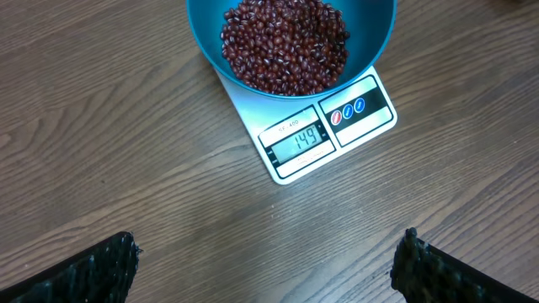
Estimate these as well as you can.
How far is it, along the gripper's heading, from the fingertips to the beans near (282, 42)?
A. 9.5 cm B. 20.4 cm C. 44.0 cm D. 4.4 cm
B
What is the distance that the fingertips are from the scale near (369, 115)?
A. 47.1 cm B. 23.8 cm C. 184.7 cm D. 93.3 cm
B
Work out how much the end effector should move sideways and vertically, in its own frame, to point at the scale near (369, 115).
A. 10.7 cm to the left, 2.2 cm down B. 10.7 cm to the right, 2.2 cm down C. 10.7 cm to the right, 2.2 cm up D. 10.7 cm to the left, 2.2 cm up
B
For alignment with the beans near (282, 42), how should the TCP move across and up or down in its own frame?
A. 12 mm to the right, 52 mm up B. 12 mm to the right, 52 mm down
A
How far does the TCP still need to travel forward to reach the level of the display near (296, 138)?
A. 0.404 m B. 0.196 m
B
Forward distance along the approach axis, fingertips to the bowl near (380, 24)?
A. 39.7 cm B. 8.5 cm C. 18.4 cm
C
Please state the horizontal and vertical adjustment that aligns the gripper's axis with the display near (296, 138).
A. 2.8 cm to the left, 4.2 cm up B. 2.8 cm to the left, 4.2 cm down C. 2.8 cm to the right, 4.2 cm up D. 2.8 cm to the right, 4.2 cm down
D
